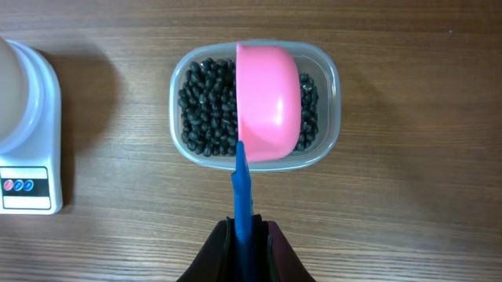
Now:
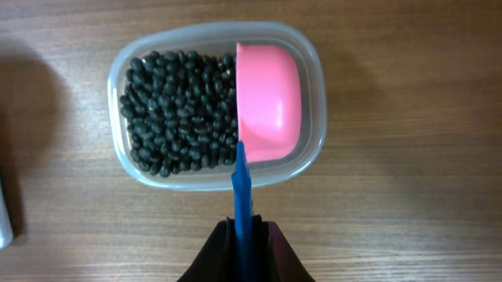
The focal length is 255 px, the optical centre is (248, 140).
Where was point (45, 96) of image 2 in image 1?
[106, 90]
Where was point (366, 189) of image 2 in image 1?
[370, 189]
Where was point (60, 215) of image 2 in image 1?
[103, 191]
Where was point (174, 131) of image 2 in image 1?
[218, 121]
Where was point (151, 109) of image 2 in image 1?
[202, 102]
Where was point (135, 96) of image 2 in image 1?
[190, 91]
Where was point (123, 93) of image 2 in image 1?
[181, 88]
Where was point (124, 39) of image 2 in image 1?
[177, 49]
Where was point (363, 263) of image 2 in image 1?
[364, 256]
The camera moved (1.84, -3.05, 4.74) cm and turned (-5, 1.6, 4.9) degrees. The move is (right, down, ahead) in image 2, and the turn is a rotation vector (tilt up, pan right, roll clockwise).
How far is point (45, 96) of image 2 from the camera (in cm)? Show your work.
In image 1: (106, 90)
Lens distortion: small
Corrected for the turn = (106, 90) rotated by (5, -1.6, -4.9) degrees = (89, 79)
Shift in x = 89 - 45 = 44 px
Pixels from centre = 89 - 248 = -159 px
Depth = (focal length * move right - pixels from centre * move ahead) / shift = (255 * 1.84 - (-159) * 4.74) / 44 = (469.2 - (-753.66)) / 44 = 1222.86 / 44 = 27.8 cm
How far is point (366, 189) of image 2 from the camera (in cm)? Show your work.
In image 1: (370, 189)
Lens distortion: small
Corrected for the turn = (370, 189) rotated by (5, -1.6, -4.9) degrees = (363, 156)
Shift in y = 156 - 189 = -33 px
Pixels from centre = 156 - 140 = 16 px
Depth = (focal length * move down - pixels from centre * move ahead) / shift = (255 * (-3.05) - 16 * 4.74) / (-33) = (-777.75 - 75.84) / (-33) = -853.59 / (-33) = 25.9 cm
